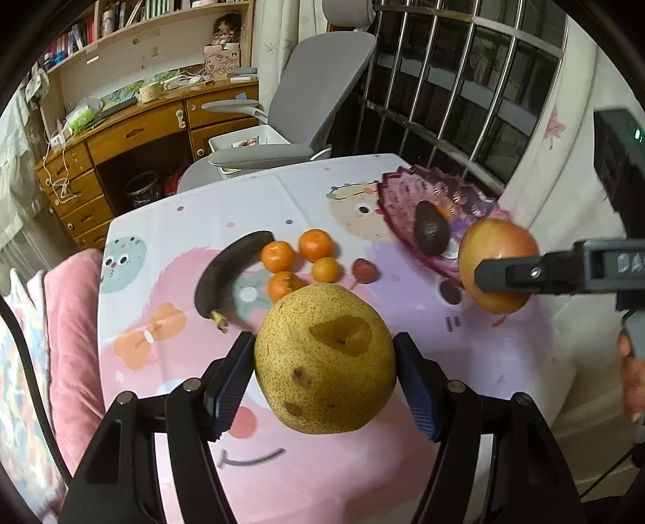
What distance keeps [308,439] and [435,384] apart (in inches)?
7.09

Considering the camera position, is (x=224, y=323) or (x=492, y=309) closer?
(x=492, y=309)

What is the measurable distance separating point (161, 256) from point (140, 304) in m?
0.080

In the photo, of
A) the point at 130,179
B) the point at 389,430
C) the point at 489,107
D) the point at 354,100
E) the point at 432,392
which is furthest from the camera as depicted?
the point at 130,179

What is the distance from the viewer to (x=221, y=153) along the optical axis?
1.444 feet

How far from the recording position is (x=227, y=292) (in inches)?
11.29

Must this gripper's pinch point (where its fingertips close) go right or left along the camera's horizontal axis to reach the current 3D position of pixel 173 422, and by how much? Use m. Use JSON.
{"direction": "left", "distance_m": 0.044}

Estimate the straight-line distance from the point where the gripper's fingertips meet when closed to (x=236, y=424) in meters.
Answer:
0.156

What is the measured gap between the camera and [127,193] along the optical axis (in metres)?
1.037

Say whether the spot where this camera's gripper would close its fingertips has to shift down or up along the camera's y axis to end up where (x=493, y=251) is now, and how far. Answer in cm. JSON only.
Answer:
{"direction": "up", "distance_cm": 4.8}

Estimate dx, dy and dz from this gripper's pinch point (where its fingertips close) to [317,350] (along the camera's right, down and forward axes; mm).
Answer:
(-1, -5, -38)

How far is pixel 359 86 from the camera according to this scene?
70.8 cm

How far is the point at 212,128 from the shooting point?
35.33 inches

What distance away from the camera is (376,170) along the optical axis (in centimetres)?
49.6

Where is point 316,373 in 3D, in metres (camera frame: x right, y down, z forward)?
(-0.002, 0.037, 0.087)

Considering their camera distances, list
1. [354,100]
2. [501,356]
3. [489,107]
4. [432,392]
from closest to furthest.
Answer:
[432,392] → [501,356] → [489,107] → [354,100]

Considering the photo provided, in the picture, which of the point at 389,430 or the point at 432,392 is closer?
the point at 432,392

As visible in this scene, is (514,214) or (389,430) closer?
(389,430)

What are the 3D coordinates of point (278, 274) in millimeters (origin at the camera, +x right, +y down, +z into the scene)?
(-48, 1, 274)

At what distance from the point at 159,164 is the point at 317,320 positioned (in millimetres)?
1585

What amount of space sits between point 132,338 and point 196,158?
3.384ft

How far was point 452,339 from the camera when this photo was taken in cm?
27.6

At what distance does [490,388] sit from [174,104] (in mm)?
1289

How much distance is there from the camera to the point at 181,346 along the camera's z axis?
23.9 cm

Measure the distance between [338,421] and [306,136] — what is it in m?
0.690

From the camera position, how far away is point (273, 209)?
38.4 cm

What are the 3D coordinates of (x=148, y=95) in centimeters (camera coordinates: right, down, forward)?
(-75.3, -77.7, 66.5)
